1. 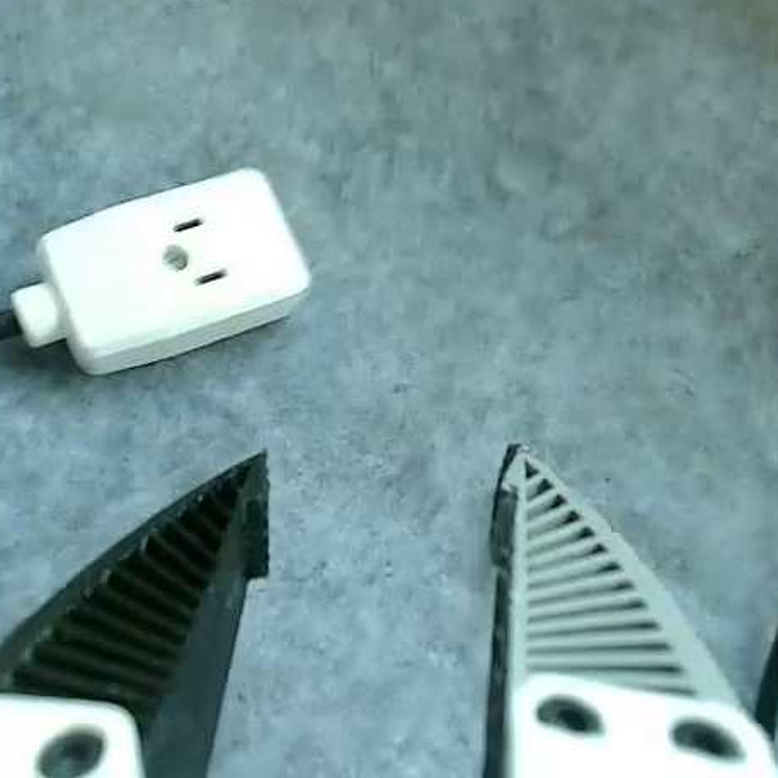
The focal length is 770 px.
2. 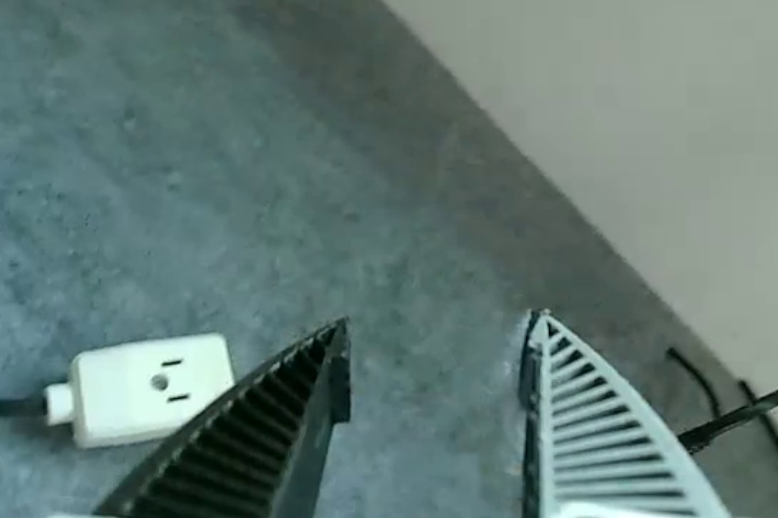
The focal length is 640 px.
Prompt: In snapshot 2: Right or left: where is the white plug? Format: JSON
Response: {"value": "left"}

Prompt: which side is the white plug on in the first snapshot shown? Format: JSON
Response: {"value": "left"}

